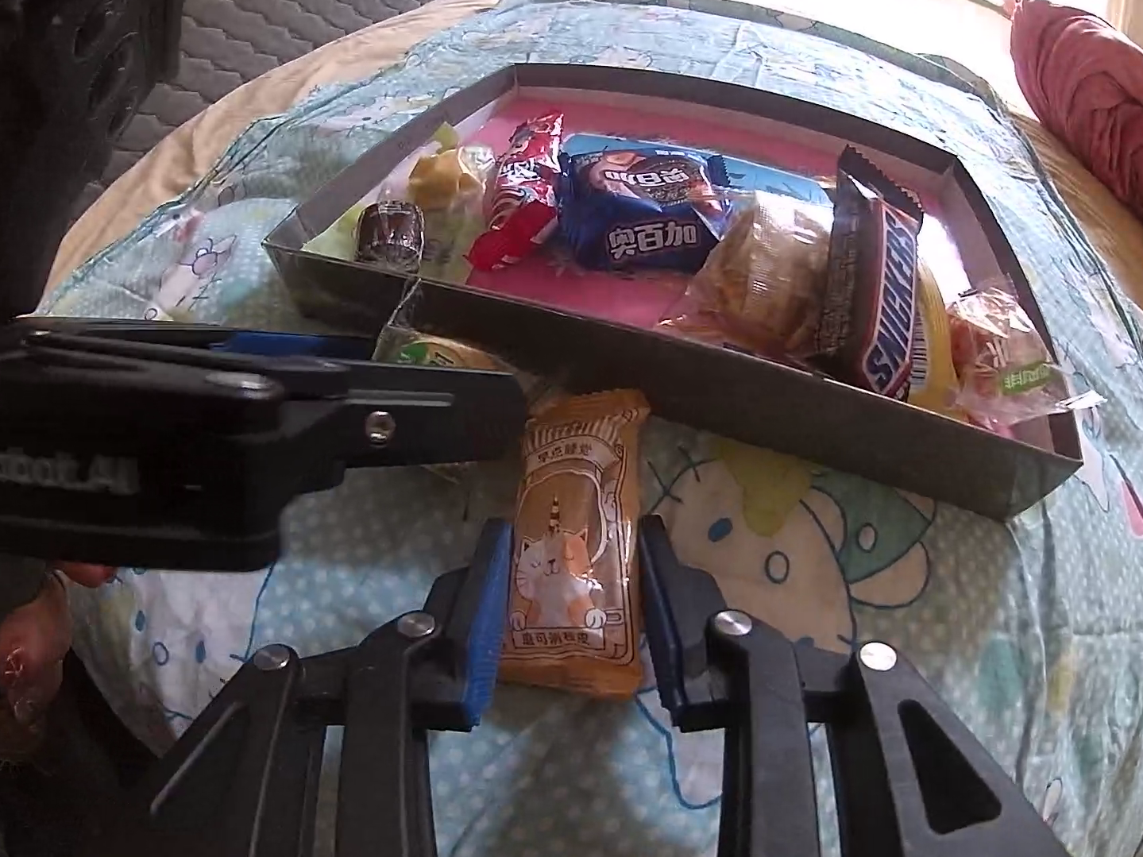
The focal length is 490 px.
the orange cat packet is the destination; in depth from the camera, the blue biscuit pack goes closer
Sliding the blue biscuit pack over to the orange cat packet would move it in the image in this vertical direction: down.
